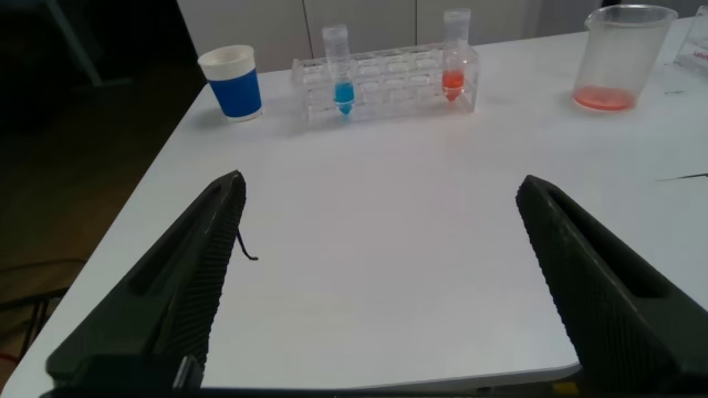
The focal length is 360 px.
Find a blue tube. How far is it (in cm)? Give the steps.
Location: (339, 77)
Edges: (333, 25), (349, 113)
Size in the image = √((349 - 333)² + (113 - 25)²) = 89 px
True size ≈ 11.1 cm
Distance from the camera = focal length × true size / size in the image = 360 × 11.1 / 89 = 44.9 cm
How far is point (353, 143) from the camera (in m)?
0.45
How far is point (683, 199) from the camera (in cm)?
32.1
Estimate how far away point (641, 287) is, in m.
0.07
